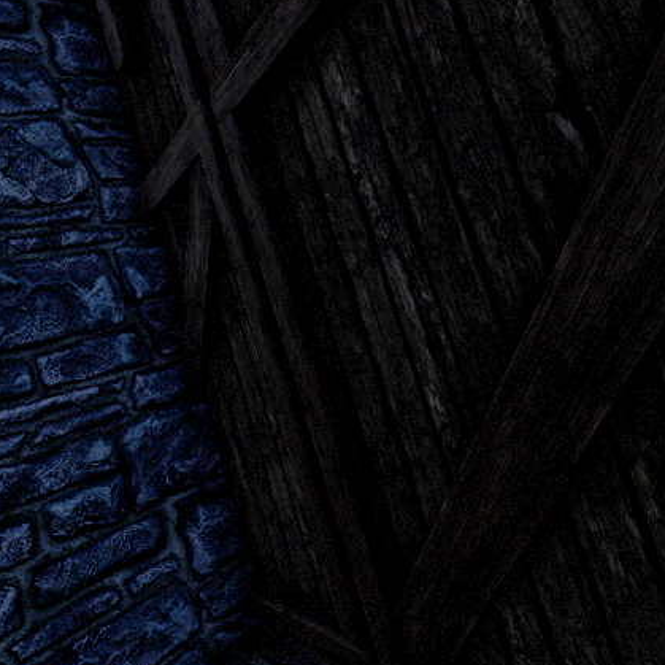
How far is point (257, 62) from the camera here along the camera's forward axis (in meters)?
2.12

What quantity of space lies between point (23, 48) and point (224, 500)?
345cm

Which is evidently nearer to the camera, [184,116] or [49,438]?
[184,116]

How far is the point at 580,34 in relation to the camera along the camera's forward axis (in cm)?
118

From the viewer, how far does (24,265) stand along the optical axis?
325 cm

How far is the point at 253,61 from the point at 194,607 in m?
3.29

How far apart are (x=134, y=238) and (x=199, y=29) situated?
5.40 ft

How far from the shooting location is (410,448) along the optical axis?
2.13m

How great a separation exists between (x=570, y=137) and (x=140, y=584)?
3.43 meters

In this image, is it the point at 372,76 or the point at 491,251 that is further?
the point at 372,76

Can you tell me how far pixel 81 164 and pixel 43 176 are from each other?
27 cm

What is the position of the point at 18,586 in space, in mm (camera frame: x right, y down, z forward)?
(-1701, 1350, 3039)

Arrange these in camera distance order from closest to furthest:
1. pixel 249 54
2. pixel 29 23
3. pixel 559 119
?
pixel 559 119 → pixel 249 54 → pixel 29 23

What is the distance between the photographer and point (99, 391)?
3391mm

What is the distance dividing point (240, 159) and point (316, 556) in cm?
217

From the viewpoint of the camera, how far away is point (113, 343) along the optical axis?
3.48m

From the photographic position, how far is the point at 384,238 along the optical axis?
1.92 m

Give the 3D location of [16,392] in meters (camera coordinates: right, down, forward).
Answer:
(-1.85, 0.33, 3.14)

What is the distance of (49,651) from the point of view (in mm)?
3084

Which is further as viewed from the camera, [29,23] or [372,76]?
[29,23]

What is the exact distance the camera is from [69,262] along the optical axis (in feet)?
11.1

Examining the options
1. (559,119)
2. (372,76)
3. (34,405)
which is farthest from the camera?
(34,405)

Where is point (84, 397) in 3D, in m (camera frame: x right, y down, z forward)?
(-1.55, 0.38, 3.34)
